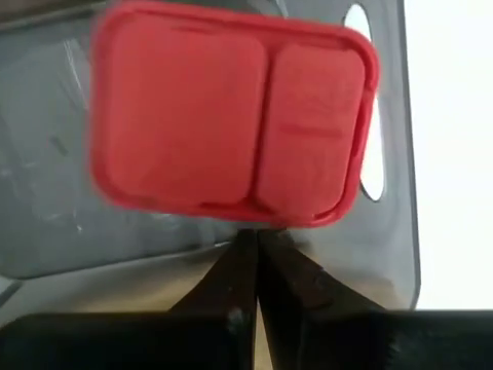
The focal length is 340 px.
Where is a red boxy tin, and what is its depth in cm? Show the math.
Location: (232, 122)
Endpoints: (90, 98), (368, 131)
Apparent size = √((368 - 90)² + (131 - 98)²) = 280 px
Actual size ≈ 6.3 cm
Distance = focal length × actual size / apparent size = 340 × 6.3 / 280 = 7.7 cm
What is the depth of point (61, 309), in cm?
17.4
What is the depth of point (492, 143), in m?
0.165
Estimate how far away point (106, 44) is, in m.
0.071
